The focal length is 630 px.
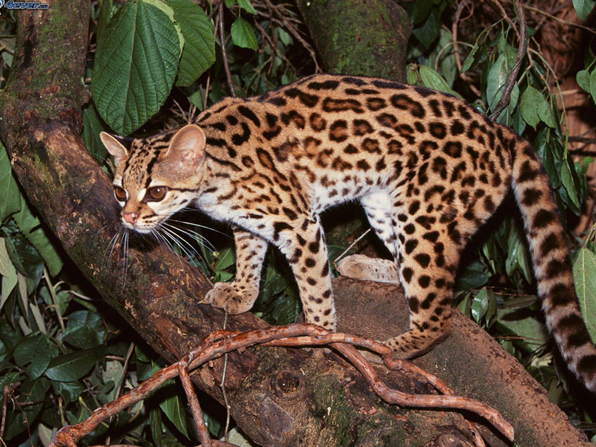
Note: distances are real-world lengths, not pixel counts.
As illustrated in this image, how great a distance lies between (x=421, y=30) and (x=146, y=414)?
335 centimetres

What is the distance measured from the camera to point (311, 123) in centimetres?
356

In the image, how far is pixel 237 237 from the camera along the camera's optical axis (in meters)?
3.77

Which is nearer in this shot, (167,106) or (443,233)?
(443,233)

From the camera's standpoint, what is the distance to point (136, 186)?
3.18 m

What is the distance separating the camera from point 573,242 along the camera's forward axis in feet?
16.1

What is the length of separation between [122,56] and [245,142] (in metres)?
0.80

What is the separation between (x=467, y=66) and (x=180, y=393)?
9.33ft

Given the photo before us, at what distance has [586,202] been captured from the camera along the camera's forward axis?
494 cm

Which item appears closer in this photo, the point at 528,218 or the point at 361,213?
the point at 528,218

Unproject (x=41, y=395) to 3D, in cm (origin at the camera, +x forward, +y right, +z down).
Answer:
(395, -161, 108)

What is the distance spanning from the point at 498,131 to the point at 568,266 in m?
0.83

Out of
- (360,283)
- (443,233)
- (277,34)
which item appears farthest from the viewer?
(277,34)

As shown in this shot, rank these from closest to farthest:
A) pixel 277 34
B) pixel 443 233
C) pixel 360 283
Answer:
pixel 443 233
pixel 360 283
pixel 277 34

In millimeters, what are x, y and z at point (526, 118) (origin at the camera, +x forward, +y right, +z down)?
(4115, 1493, -687)

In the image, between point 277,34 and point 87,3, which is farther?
point 277,34

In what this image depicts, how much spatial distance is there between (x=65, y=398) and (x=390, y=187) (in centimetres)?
249

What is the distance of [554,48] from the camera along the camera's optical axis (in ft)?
17.2

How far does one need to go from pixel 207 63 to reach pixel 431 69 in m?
1.74

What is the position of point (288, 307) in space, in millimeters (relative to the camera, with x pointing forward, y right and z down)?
(3969, -59, 532)

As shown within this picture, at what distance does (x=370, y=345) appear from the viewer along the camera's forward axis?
2.61m

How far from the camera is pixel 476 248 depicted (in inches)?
173

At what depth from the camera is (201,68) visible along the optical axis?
3.63 metres
